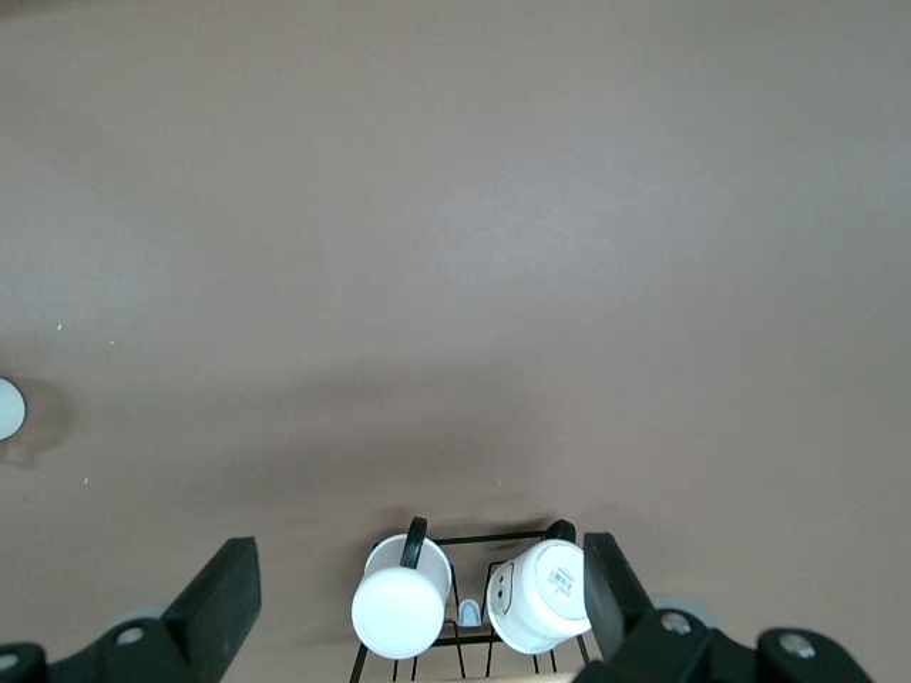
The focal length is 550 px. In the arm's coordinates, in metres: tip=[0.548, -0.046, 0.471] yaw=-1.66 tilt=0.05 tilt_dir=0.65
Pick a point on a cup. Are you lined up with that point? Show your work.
Cup: pixel (403, 591)
Going straight down, the gripper lands at: (458, 362)
Gap right in the image ≈ -0.051 m
Gap up in the image ≈ -0.196 m
Image right, in the arm's axes = (cos(yaw), sin(yaw)) = (cos(-1.66), sin(-1.66)) = (-0.089, -0.996)
Image up, in the arm's axes = (-sin(yaw), cos(yaw)) = (0.996, -0.089)
Move = gap right × image right + gap up × image up = -0.051 × (-0.089, -0.996) + (-0.196) × (0.996, -0.089) = (-0.191, 0.068) m
Goal = tip + move = (0.548, -0.046) + (-0.191, 0.068) = (0.357, 0.022) m
Length of the move = √((-0.191)² + 0.068²) = 0.203 m
Lined up (within 0.02 m)? 0.203 ≥ 0.02, so no
